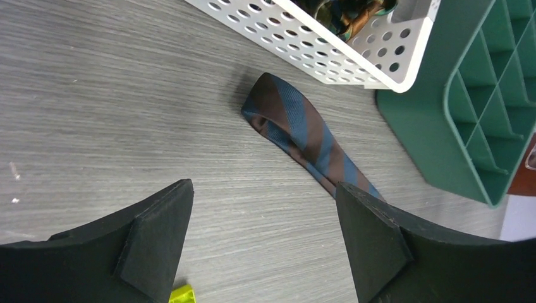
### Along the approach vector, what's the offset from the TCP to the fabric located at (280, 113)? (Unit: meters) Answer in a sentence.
The approach depth from the fingertips to the fabric located at (280, 113) is about 0.072 meters.

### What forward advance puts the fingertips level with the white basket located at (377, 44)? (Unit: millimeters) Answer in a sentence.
The approach-axis offset between the TCP and the white basket located at (377, 44) is 143 millimeters.

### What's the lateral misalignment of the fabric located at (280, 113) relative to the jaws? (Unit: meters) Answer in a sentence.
To line the gripper up with the fabric located at (280, 113), it needs to move 0.013 meters to the right.

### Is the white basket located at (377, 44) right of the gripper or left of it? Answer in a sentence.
The white basket located at (377, 44) lies to the gripper's right.

